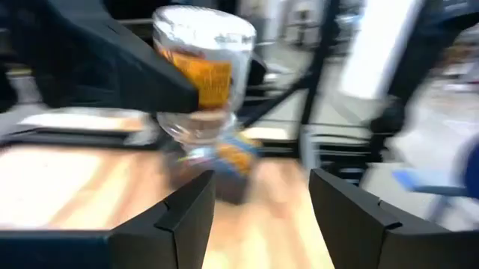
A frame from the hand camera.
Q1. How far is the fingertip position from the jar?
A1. I'd put it at 64 mm.

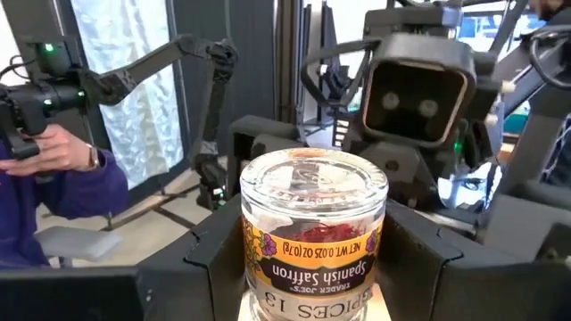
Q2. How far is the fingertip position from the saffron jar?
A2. I'd put it at 40 mm.

